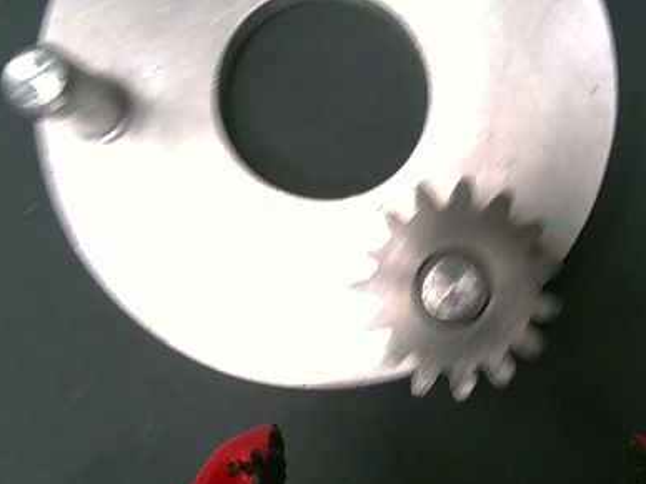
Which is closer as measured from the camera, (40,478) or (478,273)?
(478,273)

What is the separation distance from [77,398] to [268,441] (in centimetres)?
8.8

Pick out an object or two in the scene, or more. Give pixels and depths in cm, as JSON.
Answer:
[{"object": "disc", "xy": [165, 250], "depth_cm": 15.5}, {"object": "seated gear", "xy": [460, 291], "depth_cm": 12.2}]

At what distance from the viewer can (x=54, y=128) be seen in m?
0.160

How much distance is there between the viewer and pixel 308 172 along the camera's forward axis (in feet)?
0.521

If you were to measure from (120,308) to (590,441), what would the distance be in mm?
118

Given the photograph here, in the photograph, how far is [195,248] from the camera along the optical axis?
15.5 cm

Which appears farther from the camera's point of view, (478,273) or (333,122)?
(333,122)

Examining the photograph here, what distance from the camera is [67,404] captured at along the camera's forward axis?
0.162 metres

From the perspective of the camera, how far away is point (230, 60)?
16.1 centimetres

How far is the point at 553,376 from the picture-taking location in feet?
0.486

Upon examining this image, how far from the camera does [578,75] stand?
0.146 meters

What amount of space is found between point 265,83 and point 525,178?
2.59 inches

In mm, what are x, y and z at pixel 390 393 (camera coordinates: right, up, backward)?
(16, -36, -152)

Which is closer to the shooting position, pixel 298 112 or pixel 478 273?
pixel 478 273

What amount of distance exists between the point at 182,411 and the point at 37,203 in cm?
6.2

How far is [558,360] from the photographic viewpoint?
0.148 metres

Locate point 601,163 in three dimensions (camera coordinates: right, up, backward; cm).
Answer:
(6.4, 1.8, -14.4)
